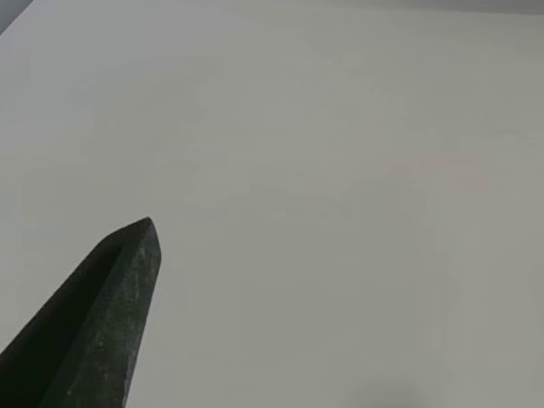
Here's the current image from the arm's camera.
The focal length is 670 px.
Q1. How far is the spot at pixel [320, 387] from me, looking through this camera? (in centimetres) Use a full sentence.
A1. The camera is separated from the spot at pixel [320, 387] by 20.7 cm.

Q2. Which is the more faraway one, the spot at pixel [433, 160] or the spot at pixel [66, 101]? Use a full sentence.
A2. Depth comparison of the spot at pixel [433, 160] and the spot at pixel [66, 101]: the farther is the spot at pixel [66, 101].

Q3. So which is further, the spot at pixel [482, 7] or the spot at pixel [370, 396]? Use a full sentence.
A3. When the spot at pixel [482, 7] and the spot at pixel [370, 396] are compared by camera distance, the farther is the spot at pixel [482, 7].

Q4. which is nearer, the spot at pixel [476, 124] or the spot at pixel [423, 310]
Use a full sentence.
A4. Out of the spot at pixel [476, 124] and the spot at pixel [423, 310], closest to the camera is the spot at pixel [423, 310].

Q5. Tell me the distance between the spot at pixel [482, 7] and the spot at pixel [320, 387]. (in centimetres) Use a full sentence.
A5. From the spot at pixel [482, 7] to the spot at pixel [320, 387] it is 29.1 cm.

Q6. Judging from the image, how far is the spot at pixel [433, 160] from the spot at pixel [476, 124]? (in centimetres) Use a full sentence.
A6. The distance separating the spot at pixel [433, 160] and the spot at pixel [476, 124] is roughly 3.8 cm.

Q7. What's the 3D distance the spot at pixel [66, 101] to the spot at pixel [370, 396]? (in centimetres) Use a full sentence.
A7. The segment joining the spot at pixel [66, 101] and the spot at pixel [370, 396] has a length of 22.7 cm.

